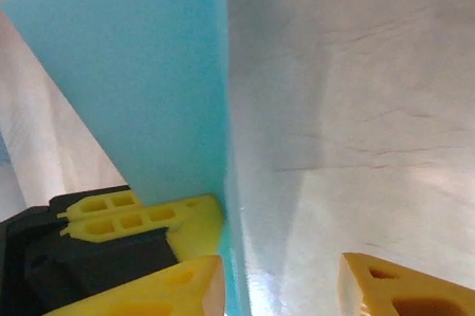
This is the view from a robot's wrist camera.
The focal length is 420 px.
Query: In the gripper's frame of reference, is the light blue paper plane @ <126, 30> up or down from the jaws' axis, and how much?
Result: Up: 37 millimeters.
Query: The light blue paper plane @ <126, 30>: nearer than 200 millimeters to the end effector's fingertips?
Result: Yes.
